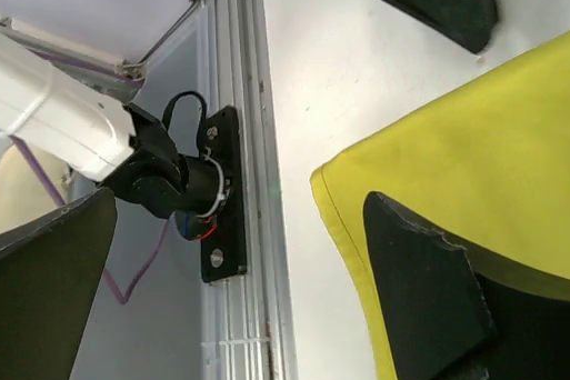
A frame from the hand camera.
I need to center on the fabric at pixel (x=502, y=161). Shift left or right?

right

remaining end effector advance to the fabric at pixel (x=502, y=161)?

60 mm

